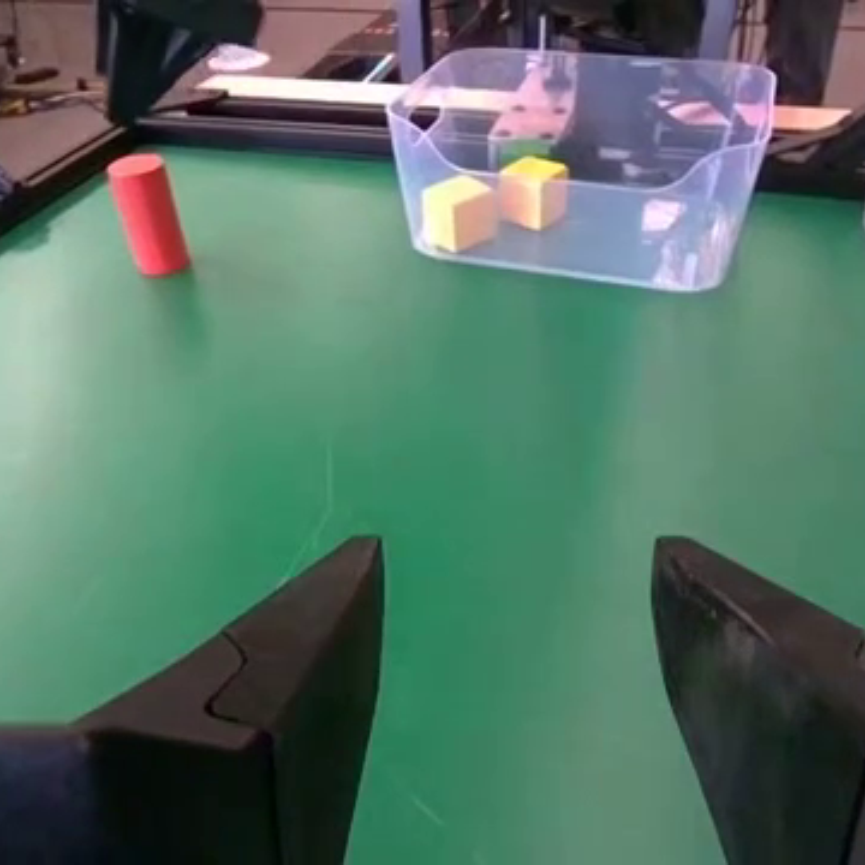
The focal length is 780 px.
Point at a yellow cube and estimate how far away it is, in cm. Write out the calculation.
Pixel: (532, 181)
Edge pixels: (500, 193), (565, 193)
Apparent size = 565 - 500 = 65 px
Real size ~ 3.3 cm
Depth = focal length * real size / apparent size = 780 * 3.3 / 65 = 39.6 cm
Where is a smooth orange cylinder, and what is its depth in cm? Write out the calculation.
Pixel: (138, 171)
Edge pixels: (132, 157), (164, 275)
Apparent size = sqrt((164 - 132)**2 + (275 - 157)**2) = 122 px
Real size ~ 6.5 cm
Depth = focal length * real size / apparent size = 780 * 6.5 / 122 = 41.6 cm
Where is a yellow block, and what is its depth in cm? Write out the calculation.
Pixel: (457, 200)
Edge pixels: (460, 176), (460, 251)
Apparent size = 251 - 176 = 75 px
Real size ~ 4.1 cm
Depth = focal length * real size / apparent size = 780 * 4.1 / 75 = 42.6 cm
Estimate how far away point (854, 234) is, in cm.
45.3
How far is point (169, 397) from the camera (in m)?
0.358
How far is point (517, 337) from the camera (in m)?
0.384
